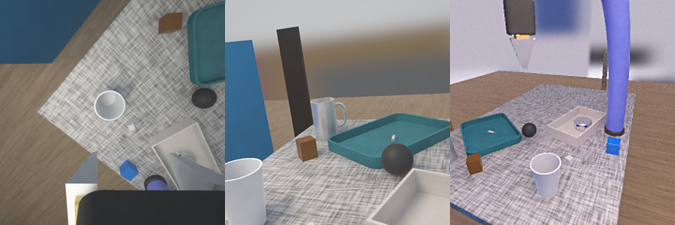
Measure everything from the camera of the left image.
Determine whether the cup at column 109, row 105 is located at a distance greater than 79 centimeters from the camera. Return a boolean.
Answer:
False
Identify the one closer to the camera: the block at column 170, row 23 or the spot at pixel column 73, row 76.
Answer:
The block at column 170, row 23.
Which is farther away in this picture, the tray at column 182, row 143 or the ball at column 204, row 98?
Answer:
My answer is the tray.
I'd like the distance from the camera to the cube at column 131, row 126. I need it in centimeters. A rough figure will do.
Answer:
Estimated at 50 centimeters.
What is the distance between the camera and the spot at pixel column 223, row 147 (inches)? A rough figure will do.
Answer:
23 inches from the camera.
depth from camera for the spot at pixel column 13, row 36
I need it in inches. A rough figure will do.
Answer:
It's roughly 19 inches from the lens.
